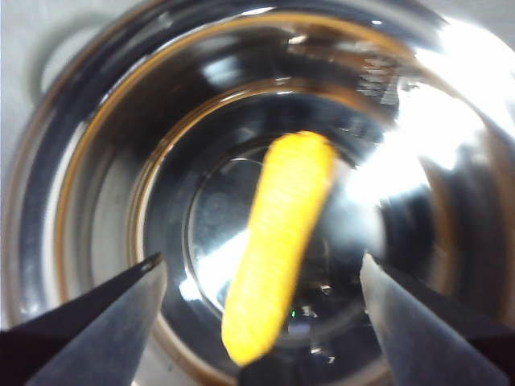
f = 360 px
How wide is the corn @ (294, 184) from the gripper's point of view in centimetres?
3.1
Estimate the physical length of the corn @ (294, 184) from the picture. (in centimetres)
13.1
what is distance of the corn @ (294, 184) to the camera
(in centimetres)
19.6
